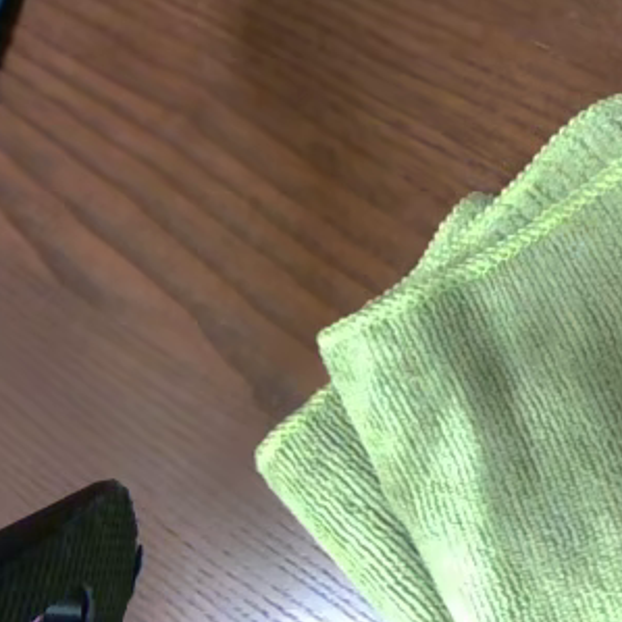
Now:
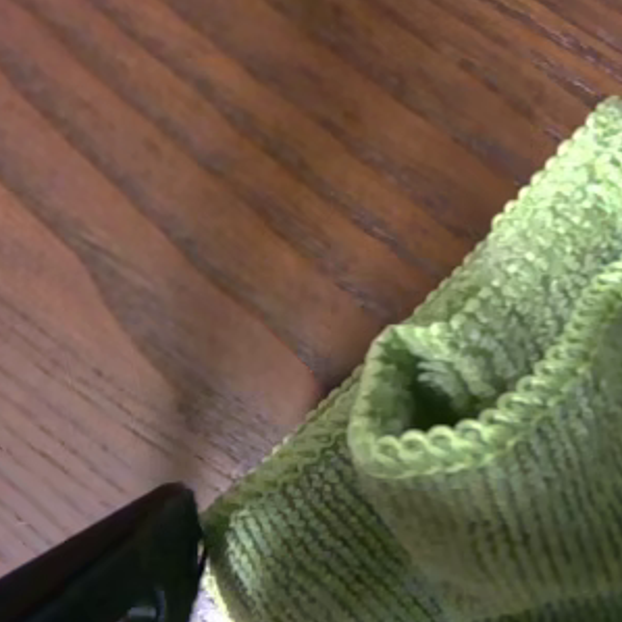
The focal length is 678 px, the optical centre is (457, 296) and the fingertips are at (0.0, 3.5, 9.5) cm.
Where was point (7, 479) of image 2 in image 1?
[152, 447]
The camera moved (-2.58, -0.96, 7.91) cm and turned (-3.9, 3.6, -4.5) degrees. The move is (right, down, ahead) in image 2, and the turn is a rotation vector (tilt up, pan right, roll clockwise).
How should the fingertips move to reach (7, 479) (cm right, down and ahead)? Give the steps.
Match in image 1: (152, 447)
Lens distortion: small
With the camera's turn undone = (152, 447) rotated by (3.9, -3.6, 4.5) degrees = (94, 377)
Disparity in y = 377 − 479 = -102 px
Pixels from centre = 377 − 296 = 81 px
Depth = (focal length × move down − pixels from centre × move ahead) ÷ disparity = (678 × (-0.96) − 81 × 7.91) ÷ (-102) = (-650.88 − 640.71) ÷ (-102) = -1291.59 ÷ (-102) = 12.7 cm
Right of the camera = (x − centre x) × depth ÷ focal length = (7 − 457) × 12.7 ÷ 678 = -8.4 cm
Down from the camera = (y − centre y) × depth ÷ focal length = (479 − 296) × 12.7 ÷ 678 = 3.4 cm
From the fingertips = (right, down, depth) − fingertips = (-8.4, 3.4, 12.7) − (0.0, 3.5, 9.5) = (-8.4, -0.1, 3.2) cm
If I closed now, would that point be between the fingertips? no
